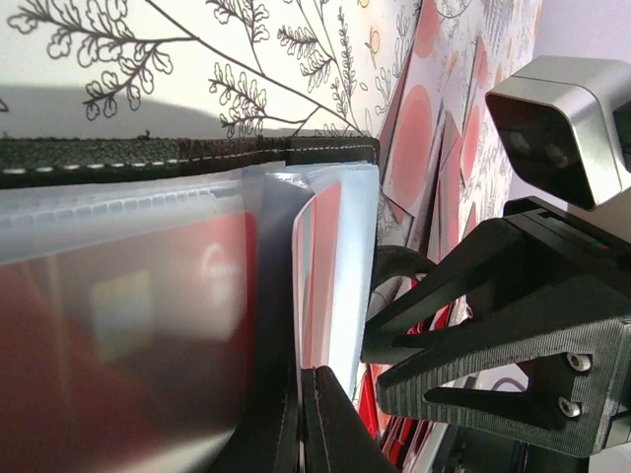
Prompt: For pixel (x=626, y=364) and pixel (x=200, y=117), which is farther from the camera?
[1] pixel (x=626, y=364) [2] pixel (x=200, y=117)
Response: 1

Prompt: For pixel (x=352, y=63) and pixel (x=310, y=59), which is farther from the camera?
[1] pixel (x=310, y=59) [2] pixel (x=352, y=63)
Response: 2

Prompt: For pixel (x=317, y=193) and pixel (x=145, y=167), which is farther from the camera?
[1] pixel (x=145, y=167) [2] pixel (x=317, y=193)
Response: 2

Prompt: Please determine how far apart pixel (x=317, y=193) and pixel (x=310, y=59) are.
[1] 1.3 in [2] 2.2 in
Response: 1

Prompt: Pixel (x=195, y=410) is how far from the camera?
[1] 1.7 in [2] 3.4 in [3] 2.4 in
Response: 2

Prompt: Between pixel (x=195, y=410) and pixel (x=352, y=63), how far is it?
[1] 6.7 in [2] 2.5 in [3] 10.9 in [4] 4.1 in
Response: 4

Prompt: How distant is pixel (x=145, y=167) from pixel (x=200, y=117)?
Response: 0.6 in

